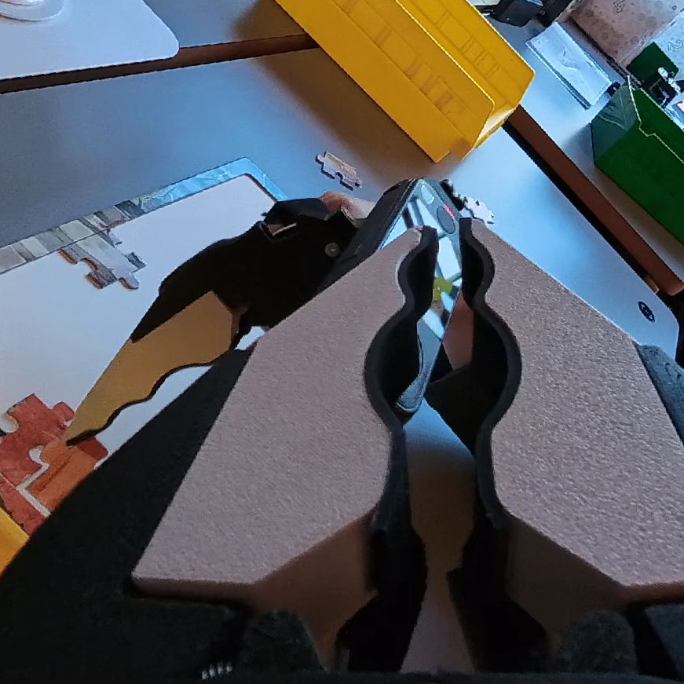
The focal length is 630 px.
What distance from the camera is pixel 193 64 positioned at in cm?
57.8

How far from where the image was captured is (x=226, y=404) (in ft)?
0.301

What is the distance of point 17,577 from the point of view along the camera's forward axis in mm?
75

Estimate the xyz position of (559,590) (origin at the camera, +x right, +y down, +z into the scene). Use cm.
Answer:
(2.4, 2.6, 6.7)

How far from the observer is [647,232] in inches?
37.52

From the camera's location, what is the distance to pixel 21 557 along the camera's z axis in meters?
0.077

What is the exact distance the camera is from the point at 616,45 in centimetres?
152.2

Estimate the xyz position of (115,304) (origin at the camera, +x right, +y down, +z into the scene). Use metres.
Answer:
(-0.122, -0.025, 0.388)

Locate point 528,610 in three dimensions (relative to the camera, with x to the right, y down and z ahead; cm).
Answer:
(2.3, 3.1, 7.4)

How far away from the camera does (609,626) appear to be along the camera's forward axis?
59mm

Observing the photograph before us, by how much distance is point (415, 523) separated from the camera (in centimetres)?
41.8

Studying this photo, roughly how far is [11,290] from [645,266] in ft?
2.892

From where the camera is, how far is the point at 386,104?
68.8 centimetres
